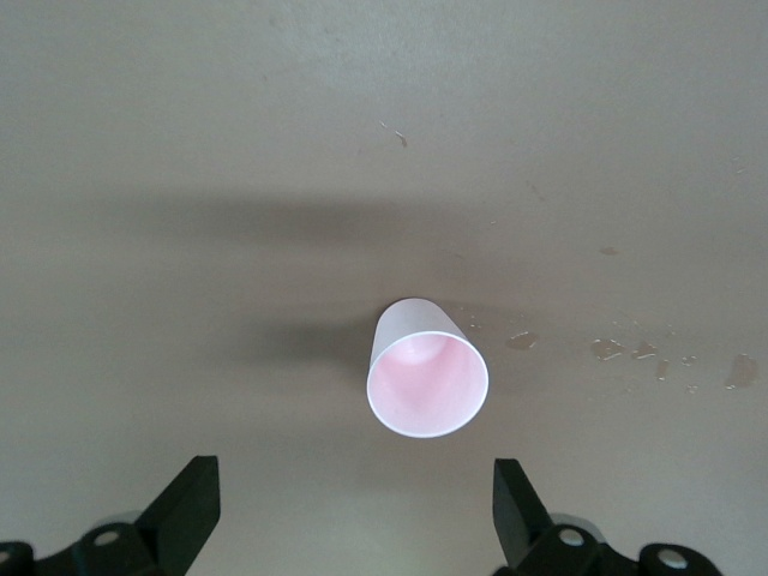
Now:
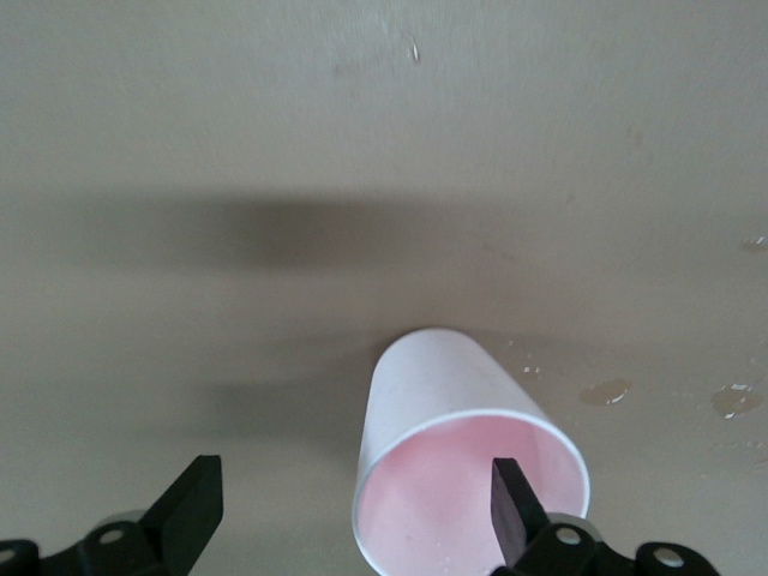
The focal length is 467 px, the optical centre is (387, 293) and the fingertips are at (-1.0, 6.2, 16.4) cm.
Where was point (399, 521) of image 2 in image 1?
[390, 401]
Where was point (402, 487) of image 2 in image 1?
[392, 385]
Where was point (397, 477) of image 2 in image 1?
[389, 378]
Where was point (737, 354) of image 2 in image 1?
[605, 319]
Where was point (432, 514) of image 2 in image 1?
[410, 401]
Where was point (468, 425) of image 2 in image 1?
[434, 358]
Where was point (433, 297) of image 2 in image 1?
[413, 278]
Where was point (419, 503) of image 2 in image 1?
[403, 396]
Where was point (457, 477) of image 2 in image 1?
[426, 385]
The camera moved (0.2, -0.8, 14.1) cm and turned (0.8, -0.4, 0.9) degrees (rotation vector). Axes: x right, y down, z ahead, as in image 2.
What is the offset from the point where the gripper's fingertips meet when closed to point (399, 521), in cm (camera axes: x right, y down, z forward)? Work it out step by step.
Match in image 1: (390, 401)
Lens distortion: small
Without the rotation = (390, 401) rotated by (-0.8, 0.4, -0.9) degrees = (395, 408)
Parallax in y = 408 - 521 = -113 px
Pixels from centre = 408 - 293 = 115 px
Depth = (focal length * move down - pixels from centre * move ahead) / parallax = (467 * (-0.8) - 115 * 14.1) / (-113) = (-373.6 - 1621.5) / (-113) = -1995.1 / (-113) = 17.7 cm
Right of the camera = (x - centre x) * depth / focal length = (399 - 387) * 17.7 / 467 = 0.5 cm
Down from the camera = (y - centre y) * depth / focal length = (521 - 293) * 17.7 / 467 = 8.6 cm
From the fingertips = (right, down, depth) - fingertips = (0.5, 8.6, 17.7) - (-1.0, 6.2, 16.4) = (1.5, 2.4, 1.3) cm
Between the fingers? no
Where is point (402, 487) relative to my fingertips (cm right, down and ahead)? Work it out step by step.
Match in image 1: (392, 385)
Lens distortion: small
Without the rotation = (392, 385) rotated by (-0.8, 0.4, -0.9) degrees = (397, 392)
Parallax in y = 392 - 487 = -95 px
Pixels from centre = 392 - 293 = 99 px
Depth = (focal length * move down - pixels from centre * move ahead) / parallax = (467 * (-0.8) - 99 * 14.1) / (-95) = (-373.6 - 1395.9) / (-95) = -1769.5 / (-95) = 18.6 cm
Right of the camera = (x - centre x) * depth / focal length = (402 - 387) * 18.6 / 467 = 0.6 cm
Down from the camera = (y - centre y) * depth / focal length = (487 - 293) * 18.6 / 467 = 7.7 cm
From the fingertips = (right, down, depth) - fingertips = (0.6, 7.7, 18.6) - (-1.0, 6.2, 16.4) = (1.6, 1.5, 2.2) cm
Between the fingers? no
